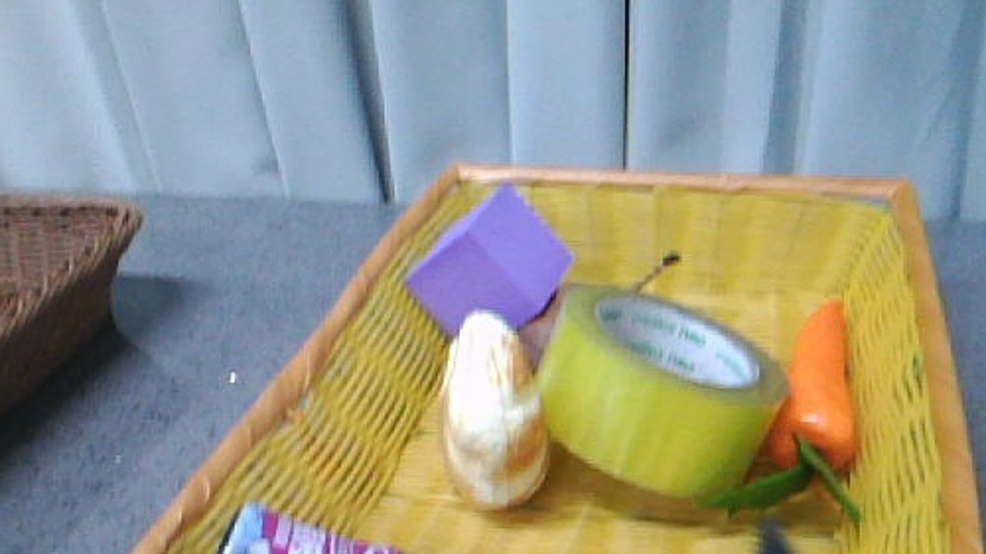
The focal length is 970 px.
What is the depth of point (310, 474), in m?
0.44
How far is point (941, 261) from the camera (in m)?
0.66
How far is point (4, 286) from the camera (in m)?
0.66
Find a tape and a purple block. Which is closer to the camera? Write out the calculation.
Tape: pixel (657, 393), depth ≈ 40.5 cm
Purple block: pixel (499, 263), depth ≈ 51.0 cm
Comparison: 40.5 < 51.0
Closer to the camera: tape
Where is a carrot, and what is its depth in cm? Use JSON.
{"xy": [819, 413], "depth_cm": 44.0}
